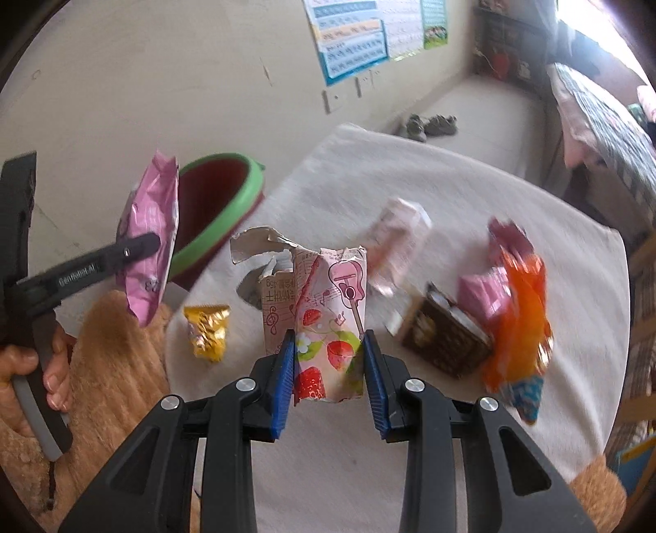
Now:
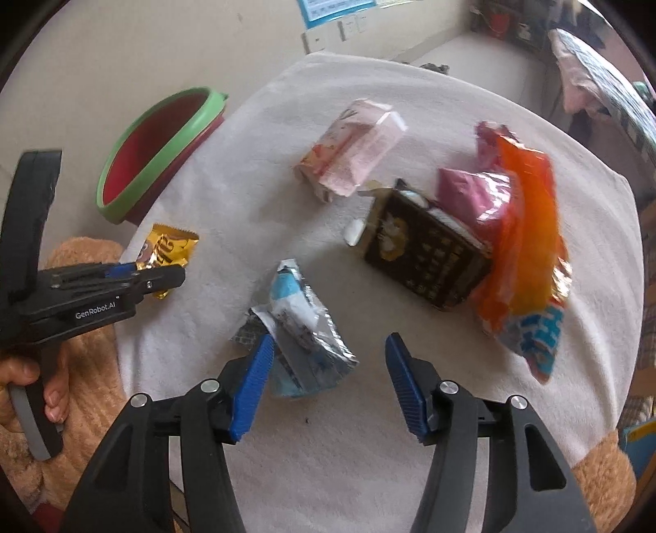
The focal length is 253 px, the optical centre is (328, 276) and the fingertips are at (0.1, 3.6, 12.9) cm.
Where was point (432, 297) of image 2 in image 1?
[450, 371]
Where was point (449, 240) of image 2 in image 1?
[464, 335]
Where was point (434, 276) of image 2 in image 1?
[453, 357]
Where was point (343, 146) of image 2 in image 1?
[385, 250]
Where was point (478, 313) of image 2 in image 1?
[483, 380]
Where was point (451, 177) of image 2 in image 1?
[468, 283]
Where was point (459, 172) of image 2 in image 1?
[474, 278]
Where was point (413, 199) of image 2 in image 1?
[439, 302]
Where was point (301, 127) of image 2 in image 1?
[340, 215]
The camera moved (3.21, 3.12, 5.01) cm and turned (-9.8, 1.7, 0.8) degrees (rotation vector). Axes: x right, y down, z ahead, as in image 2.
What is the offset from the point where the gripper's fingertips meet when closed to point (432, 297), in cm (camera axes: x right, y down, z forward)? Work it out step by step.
In image 1: (450, 371)
Lens distortion: too large to triangulate
Estimated depth ≈ 14.2 cm
Right of the camera ≈ 6.2 cm
Down from the camera ≈ 1.3 cm
From the fingertips = (right, down, depth) - fingertips = (6.2, 1.3, 14.2) - (0.1, 3.6, 12.9) = (6.1, -2.3, 1.3) cm
Between the fingers? no
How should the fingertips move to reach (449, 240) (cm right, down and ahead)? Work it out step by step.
In image 1: (464, 335)
Lens distortion: too large to triangulate
Estimated depth ≈ 11.5 cm
Right of the camera ≈ 6.1 cm
Down from the camera ≈ -1.8 cm
From the fingertips = (right, down, depth) - fingertips = (6.1, -1.8, 11.5) - (0.1, 3.6, 12.9) = (6.0, -5.4, -1.4) cm
Between the fingers? no
